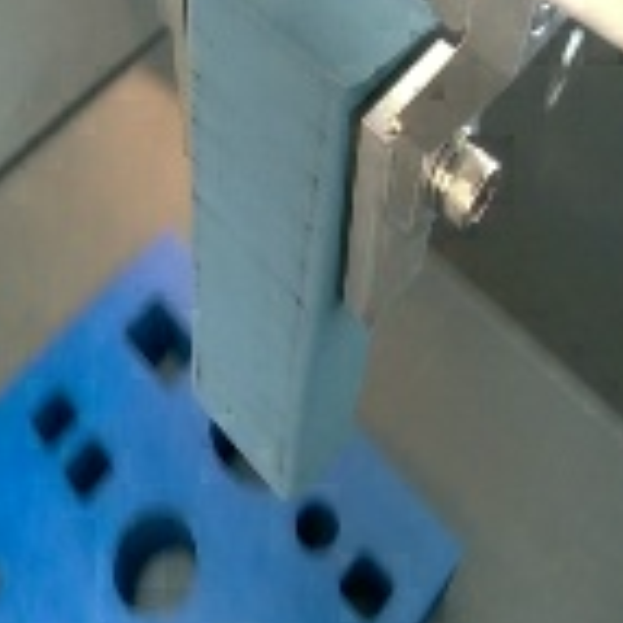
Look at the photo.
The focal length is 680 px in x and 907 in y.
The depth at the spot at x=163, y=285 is 40.6 cm.
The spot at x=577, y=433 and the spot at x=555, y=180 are 11.5 cm apart.
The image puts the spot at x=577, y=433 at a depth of 41.9 cm.
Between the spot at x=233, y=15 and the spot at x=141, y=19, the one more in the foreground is the spot at x=233, y=15.
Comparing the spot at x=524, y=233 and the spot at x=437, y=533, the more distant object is the spot at x=524, y=233.
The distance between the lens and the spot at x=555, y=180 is 39.4 cm.
